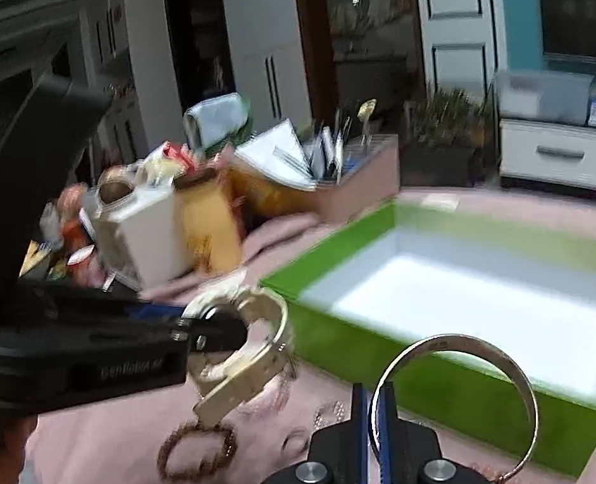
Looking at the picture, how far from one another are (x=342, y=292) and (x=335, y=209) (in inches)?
8.15

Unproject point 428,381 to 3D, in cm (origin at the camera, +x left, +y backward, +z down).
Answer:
(-7.9, -21.9, 8.6)

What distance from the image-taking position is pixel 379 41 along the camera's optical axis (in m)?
3.82

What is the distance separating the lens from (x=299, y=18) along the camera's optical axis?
99.21 inches

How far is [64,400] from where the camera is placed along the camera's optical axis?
98 millimetres

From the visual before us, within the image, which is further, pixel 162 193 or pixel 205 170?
pixel 162 193

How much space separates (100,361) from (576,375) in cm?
31.0

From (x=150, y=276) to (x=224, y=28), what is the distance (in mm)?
3190

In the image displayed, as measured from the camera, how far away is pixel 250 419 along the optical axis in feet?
0.93

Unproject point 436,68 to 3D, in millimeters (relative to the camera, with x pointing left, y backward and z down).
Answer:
(-758, -2042, -1053)

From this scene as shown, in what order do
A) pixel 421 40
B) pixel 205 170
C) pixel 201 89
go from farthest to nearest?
pixel 201 89 → pixel 421 40 → pixel 205 170

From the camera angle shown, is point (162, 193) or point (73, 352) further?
point (162, 193)

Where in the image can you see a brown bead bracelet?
(197, 451)

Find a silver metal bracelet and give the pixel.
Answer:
[513, 385]

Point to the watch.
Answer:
(247,353)

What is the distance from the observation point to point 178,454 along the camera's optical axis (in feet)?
0.86

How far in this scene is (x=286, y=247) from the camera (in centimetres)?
55.9

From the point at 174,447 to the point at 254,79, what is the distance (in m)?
3.18

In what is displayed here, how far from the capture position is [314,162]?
2.057ft

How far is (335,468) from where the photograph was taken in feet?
0.28

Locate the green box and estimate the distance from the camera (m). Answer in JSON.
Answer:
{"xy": [443, 378], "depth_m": 0.208}
